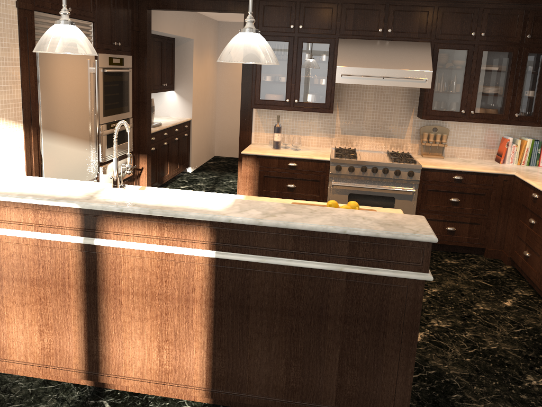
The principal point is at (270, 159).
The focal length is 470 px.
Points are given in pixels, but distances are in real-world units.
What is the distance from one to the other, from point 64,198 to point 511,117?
14.2 feet

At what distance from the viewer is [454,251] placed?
489 centimetres

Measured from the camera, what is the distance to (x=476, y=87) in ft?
15.7

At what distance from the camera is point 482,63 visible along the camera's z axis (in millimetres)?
4753

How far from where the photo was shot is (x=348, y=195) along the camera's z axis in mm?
4865

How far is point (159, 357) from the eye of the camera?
7.99ft

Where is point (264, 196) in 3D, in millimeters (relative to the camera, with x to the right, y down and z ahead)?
(-65, 397, 5011)

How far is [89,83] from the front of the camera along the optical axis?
4.48m

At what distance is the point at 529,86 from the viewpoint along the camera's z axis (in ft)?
15.5

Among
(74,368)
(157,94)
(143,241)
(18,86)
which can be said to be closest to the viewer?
(143,241)

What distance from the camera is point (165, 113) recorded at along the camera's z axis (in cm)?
769

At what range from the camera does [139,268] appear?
2355mm

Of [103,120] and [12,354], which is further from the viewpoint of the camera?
[103,120]

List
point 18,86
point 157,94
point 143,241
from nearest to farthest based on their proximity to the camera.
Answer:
point 143,241 → point 18,86 → point 157,94

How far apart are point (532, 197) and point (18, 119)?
14.3ft

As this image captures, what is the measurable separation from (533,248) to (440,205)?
94 cm

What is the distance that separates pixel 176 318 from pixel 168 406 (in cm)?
52

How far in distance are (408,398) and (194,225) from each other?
133 centimetres

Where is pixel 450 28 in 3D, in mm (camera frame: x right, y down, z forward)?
(1816, -1320, 4737)

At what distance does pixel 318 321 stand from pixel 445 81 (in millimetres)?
3405

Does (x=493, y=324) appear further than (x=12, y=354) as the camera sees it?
Yes

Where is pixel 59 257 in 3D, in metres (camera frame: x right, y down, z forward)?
(-1.09, 0.50, 2.41)

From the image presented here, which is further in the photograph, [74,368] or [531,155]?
[531,155]
